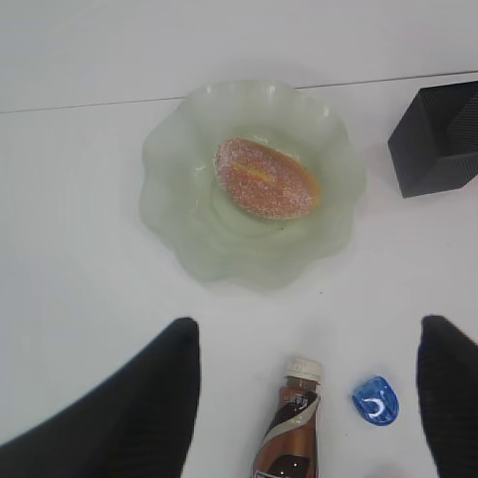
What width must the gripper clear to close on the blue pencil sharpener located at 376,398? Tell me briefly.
Best guess: 1.5 inches.

